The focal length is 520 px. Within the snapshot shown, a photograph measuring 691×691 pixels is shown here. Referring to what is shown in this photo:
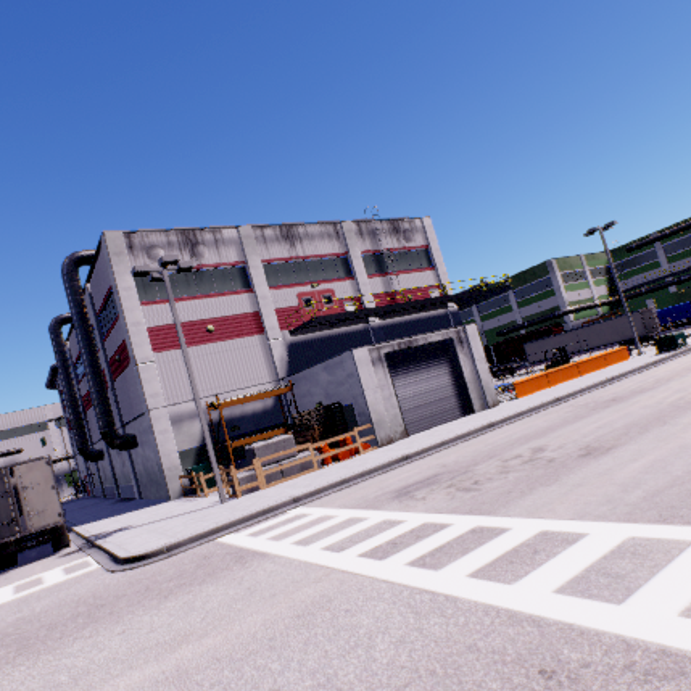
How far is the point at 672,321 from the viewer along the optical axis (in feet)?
224

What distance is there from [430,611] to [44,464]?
19.3m

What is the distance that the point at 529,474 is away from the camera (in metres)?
12.4

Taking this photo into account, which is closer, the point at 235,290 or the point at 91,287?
the point at 235,290

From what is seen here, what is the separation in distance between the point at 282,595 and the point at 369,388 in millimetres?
16655

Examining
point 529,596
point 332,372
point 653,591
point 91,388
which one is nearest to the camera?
point 653,591

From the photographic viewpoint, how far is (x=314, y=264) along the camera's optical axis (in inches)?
1389

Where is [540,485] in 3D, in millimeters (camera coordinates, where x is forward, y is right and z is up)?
(11163, 4154, -3038)

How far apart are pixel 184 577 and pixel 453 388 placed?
20.0 m

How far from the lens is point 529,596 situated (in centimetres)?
622

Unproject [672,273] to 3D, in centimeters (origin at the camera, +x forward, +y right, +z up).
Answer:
(7947, 4819, 1048)

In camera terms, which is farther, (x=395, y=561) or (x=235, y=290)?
(x=235, y=290)

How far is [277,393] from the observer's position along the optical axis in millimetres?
28993

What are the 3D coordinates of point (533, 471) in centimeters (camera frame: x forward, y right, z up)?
(1265, 455, -309)

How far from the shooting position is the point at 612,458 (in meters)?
11.9

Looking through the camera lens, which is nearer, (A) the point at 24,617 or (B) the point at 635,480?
(B) the point at 635,480

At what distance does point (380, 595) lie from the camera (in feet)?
24.3

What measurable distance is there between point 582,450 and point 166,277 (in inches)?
639

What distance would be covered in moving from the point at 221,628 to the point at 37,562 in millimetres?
15860

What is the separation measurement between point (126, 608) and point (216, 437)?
18629 millimetres

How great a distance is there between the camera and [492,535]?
28.8 feet

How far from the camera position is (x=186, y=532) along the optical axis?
1554cm

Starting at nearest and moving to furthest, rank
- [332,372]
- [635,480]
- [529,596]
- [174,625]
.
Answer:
[529,596] < [174,625] < [635,480] < [332,372]
